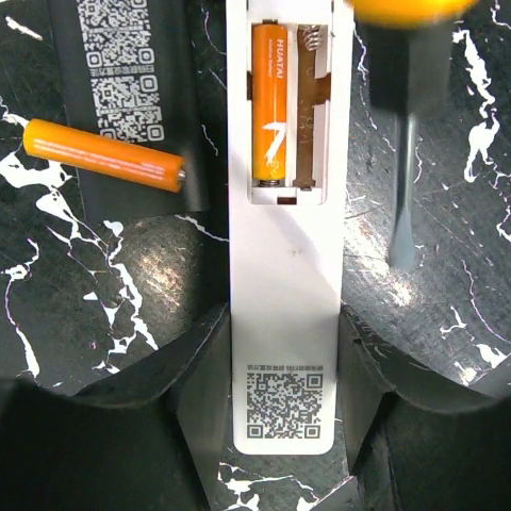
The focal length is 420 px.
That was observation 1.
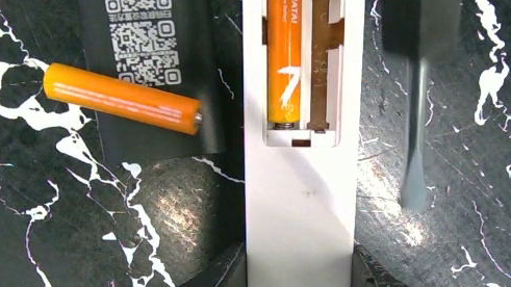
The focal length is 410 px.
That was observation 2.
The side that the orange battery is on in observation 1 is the left.
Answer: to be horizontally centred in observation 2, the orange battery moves right.
